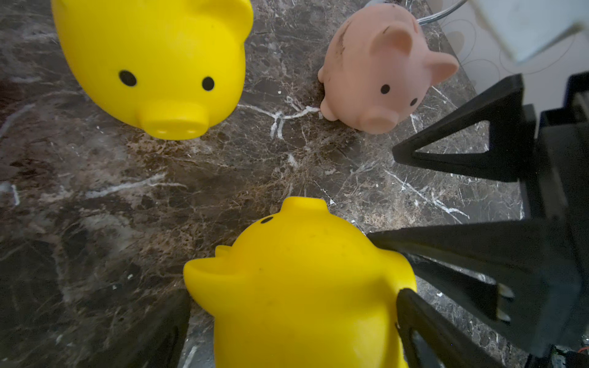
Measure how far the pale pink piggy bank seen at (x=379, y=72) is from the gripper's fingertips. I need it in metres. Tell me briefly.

0.179 metres, roughly.

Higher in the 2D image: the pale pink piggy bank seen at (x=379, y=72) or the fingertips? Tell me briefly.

The pale pink piggy bank seen at (x=379, y=72) is higher in the 2D image.

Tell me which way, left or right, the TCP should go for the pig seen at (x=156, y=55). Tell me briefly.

left

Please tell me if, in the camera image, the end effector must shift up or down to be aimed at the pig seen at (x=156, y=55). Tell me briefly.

Up, in the camera frame.

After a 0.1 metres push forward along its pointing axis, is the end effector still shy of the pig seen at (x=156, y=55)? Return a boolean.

False

